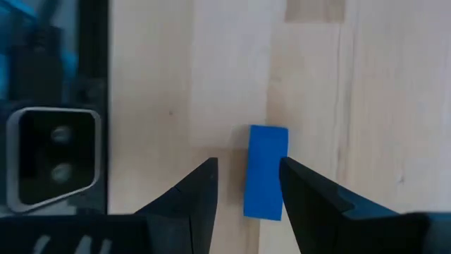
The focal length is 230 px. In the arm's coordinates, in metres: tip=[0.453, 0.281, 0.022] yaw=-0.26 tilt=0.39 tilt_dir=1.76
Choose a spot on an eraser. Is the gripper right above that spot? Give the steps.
Eraser: at (266, 171)
Going straight down, the gripper lands at: (254, 160)
Offset right in the picture ≈ 0.007 m
Offset up in the picture ≈ -0.006 m
Picture right, in the arm's axes = (cos(yaw), sin(yaw)) = (cos(-0.26), sin(-0.26)) = (0.966, -0.257)
Picture up, in the arm's axes = (-sin(yaw), cos(yaw)) = (0.257, 0.966)
Move = offset right · picture right + offset up · picture up = 0.007 · (0.966, -0.257) + (-0.006) · (0.257, 0.966) = (0.005, -0.008) m
Goal = tip + move = (0.453, 0.281) + (0.005, -0.008) = (0.458, 0.273) m
Distance to move = √(0.005² + (-0.008)²) = 0.009 m
Lined up (within 0.02 m)? 0.009 < 0.02, so yes
